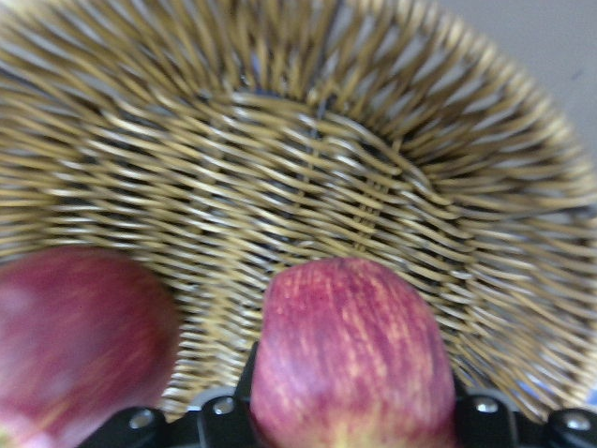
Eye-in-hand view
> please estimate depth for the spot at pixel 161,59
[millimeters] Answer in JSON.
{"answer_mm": 137}
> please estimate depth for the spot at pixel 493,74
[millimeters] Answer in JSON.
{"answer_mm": 107}
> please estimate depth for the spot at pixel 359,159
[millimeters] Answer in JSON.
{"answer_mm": 160}
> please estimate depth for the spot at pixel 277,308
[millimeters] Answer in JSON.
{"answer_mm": 127}
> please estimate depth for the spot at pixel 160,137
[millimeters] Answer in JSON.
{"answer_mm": 162}
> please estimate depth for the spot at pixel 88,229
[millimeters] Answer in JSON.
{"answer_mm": 180}
